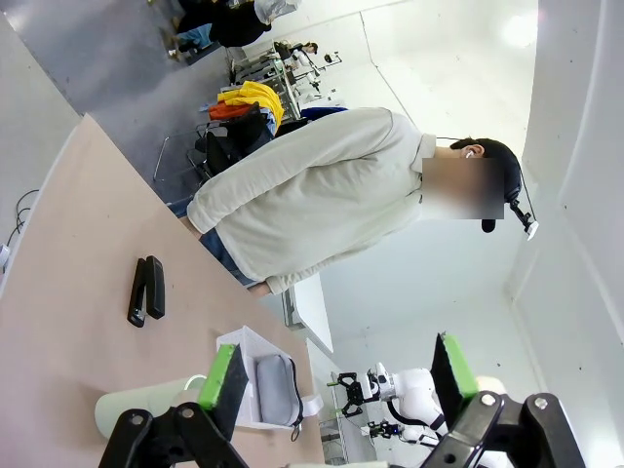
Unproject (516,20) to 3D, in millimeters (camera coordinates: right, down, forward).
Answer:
(2192, -2344, 2814)

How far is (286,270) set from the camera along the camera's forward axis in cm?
105.4

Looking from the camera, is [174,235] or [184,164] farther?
[184,164]

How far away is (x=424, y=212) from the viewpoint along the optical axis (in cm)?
100.4

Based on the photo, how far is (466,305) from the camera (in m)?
3.26

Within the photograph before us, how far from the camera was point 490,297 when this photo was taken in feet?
10.46

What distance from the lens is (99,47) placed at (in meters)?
1.68

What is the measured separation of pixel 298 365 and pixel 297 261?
434 mm

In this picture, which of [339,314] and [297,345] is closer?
[297,345]

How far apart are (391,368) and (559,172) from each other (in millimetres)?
2383

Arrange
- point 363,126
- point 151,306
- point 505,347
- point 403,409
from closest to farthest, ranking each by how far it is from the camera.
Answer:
point 151,306 < point 363,126 < point 403,409 < point 505,347

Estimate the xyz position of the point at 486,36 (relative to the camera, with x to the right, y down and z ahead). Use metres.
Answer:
(2.046, -2.384, 3.316)

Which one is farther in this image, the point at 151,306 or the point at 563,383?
the point at 563,383

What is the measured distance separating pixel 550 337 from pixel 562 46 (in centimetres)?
222.6

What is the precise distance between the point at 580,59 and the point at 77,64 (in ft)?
8.94

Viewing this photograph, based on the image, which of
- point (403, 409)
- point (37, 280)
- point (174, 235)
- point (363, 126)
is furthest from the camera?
point (403, 409)

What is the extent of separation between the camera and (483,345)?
9.911 feet

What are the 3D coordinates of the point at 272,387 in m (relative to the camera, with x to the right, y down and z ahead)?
(-0.094, 0.352, 0.788)

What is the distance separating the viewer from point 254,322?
981 mm

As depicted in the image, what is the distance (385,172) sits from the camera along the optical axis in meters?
0.87

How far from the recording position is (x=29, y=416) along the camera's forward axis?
25.5 centimetres

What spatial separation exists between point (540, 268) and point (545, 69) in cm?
152.5

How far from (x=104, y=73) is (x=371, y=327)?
10.530 ft
